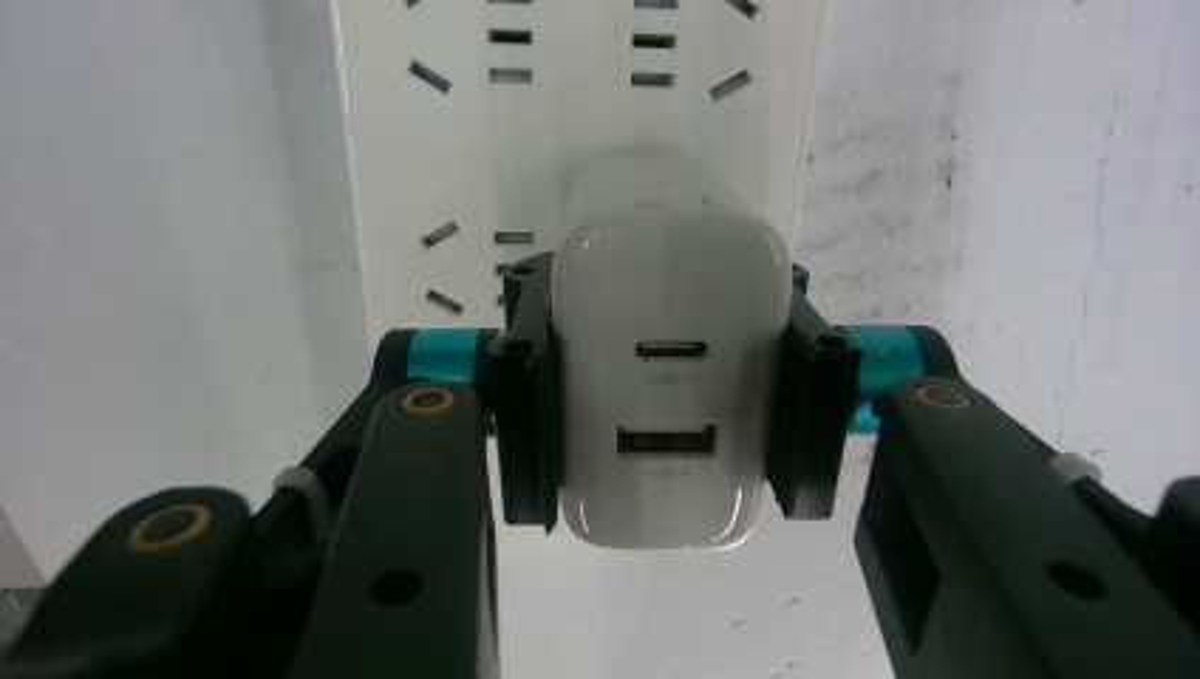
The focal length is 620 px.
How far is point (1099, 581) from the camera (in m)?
0.046
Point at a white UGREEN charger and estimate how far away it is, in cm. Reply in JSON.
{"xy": [672, 264], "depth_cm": 6.8}
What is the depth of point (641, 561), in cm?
18.8
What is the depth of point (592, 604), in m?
0.193
